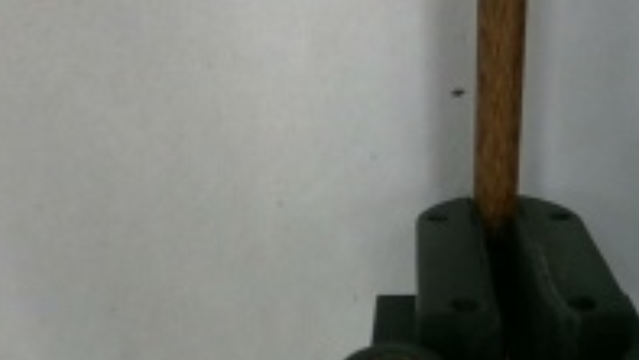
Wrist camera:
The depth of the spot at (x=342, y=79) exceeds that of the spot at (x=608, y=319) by 4 cm.
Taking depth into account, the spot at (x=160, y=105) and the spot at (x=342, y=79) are 3 cm apart.
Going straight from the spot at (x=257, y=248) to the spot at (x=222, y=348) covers 2 cm.
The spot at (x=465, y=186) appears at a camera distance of 10 cm.
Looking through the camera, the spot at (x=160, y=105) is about 11 cm away.
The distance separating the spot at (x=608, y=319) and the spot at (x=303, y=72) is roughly 6 cm.
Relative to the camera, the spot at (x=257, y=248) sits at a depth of 12 cm.
